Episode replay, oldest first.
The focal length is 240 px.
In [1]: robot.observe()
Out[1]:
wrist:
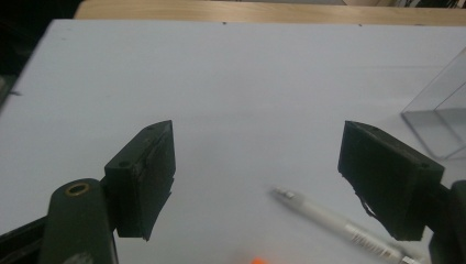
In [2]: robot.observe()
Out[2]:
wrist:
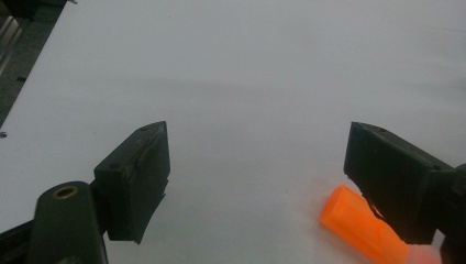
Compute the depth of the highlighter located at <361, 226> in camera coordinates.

approx. 0.119 meters

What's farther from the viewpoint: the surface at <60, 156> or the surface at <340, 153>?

the surface at <340, 153>

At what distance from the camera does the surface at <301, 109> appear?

approx. 0.174 meters

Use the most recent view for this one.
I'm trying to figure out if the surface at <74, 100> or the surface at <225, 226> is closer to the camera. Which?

the surface at <225, 226>

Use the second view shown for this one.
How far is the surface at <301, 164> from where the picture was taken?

approx. 0.150 meters

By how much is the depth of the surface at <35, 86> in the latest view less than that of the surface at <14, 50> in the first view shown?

0.983 meters

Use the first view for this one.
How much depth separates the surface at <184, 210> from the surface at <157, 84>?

approx. 0.068 meters

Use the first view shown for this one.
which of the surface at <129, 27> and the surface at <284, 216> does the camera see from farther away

the surface at <129, 27>

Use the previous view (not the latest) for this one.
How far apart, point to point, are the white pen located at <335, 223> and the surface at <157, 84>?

approx. 0.193 meters

